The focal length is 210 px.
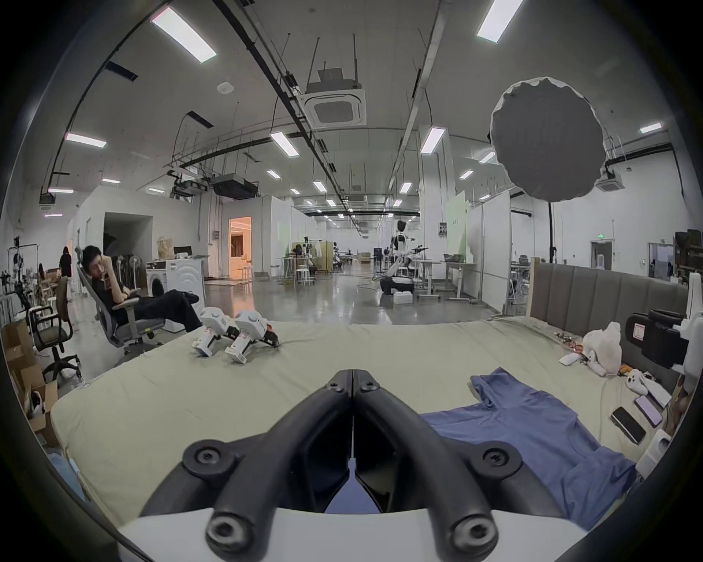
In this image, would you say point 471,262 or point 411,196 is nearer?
point 471,262

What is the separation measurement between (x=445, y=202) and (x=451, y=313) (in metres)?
4.060

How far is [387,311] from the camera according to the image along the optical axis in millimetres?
3099

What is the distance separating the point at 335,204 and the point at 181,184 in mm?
5822

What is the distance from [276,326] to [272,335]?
24.7 cm

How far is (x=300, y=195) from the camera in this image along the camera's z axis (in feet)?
25.220

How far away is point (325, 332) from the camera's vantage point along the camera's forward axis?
3.220 ft

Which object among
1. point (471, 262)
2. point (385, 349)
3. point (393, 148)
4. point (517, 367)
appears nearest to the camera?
point (517, 367)

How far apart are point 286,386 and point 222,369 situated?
260 mm

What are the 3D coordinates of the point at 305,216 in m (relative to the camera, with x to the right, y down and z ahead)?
(-1.789, -2.507, 7.617)

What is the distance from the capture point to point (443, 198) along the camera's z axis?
551.6 centimetres

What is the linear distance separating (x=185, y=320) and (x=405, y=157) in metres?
7.349

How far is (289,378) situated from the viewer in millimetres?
577

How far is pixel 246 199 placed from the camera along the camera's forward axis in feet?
21.716

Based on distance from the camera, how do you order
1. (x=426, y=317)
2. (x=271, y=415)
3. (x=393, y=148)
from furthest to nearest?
1. (x=393, y=148)
2. (x=426, y=317)
3. (x=271, y=415)

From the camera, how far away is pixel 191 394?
41.8 cm

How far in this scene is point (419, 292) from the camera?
4.188m

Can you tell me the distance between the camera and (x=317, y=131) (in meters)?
5.468

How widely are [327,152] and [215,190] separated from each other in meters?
4.162

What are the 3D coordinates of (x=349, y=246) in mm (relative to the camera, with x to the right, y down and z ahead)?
(-107, -1272, 7528)

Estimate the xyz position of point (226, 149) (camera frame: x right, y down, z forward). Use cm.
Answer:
(-327.8, -346.1, 404.6)

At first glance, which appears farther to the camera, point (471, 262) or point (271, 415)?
point (471, 262)

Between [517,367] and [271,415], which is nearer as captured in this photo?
[271,415]
